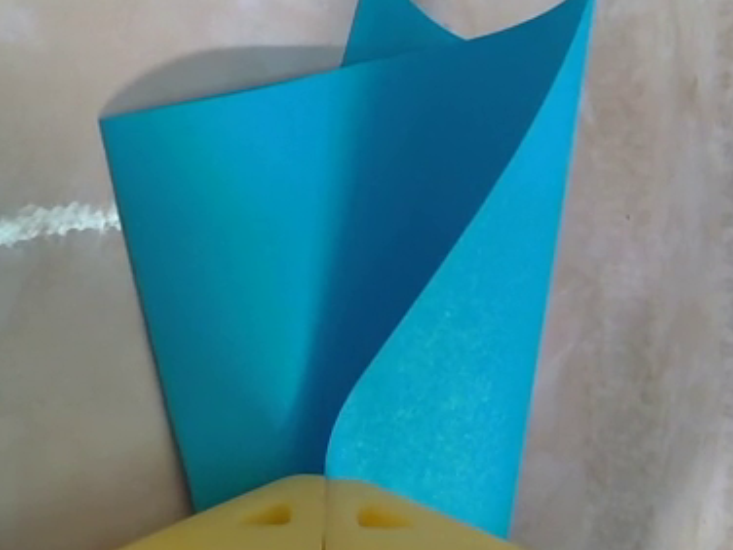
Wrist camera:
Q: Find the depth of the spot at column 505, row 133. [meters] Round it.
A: 0.11 meters
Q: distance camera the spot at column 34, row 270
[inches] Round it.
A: 3 inches
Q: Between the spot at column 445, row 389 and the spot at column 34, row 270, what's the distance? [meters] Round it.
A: 0.06 meters
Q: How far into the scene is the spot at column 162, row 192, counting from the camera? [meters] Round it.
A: 0.08 meters
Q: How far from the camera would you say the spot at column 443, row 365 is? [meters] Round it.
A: 0.11 meters
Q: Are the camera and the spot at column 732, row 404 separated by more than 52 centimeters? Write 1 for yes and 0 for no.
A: 0
